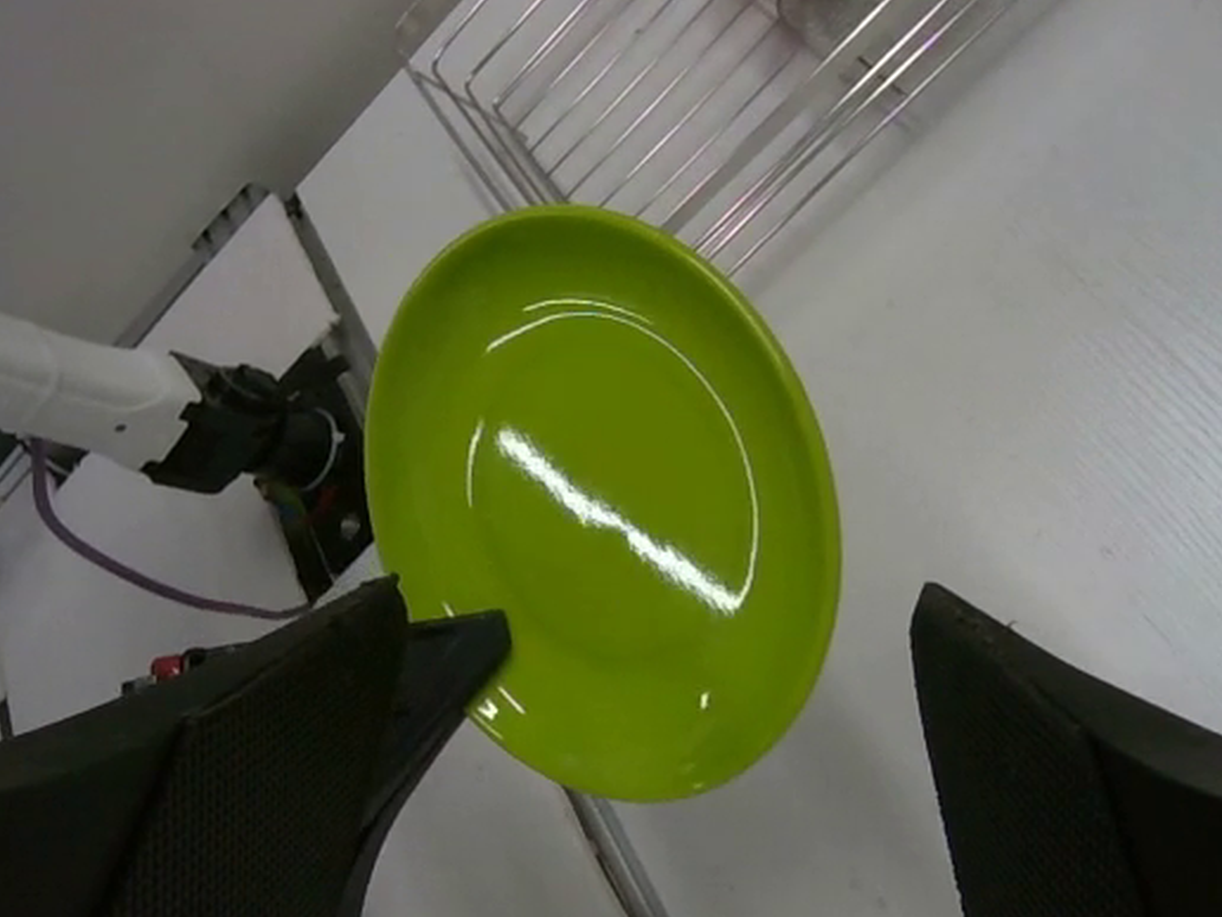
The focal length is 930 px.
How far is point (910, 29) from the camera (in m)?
0.571
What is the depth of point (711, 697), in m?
0.232
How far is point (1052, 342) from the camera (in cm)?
48.0
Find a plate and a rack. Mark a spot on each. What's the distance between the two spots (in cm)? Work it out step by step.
Plate: at (602, 486), depth ≈ 24.8 cm
Rack: at (721, 84), depth ≈ 63.2 cm
Difference across the image ≈ 28.4 cm
Depth difference = 63.2 - 24.8 = 38.4 cm
Straight-line distance = sqrt(difference across the image^2 + depth difference^2) = sqrt(28.4^2 + 38.4^2) = 47.8 cm
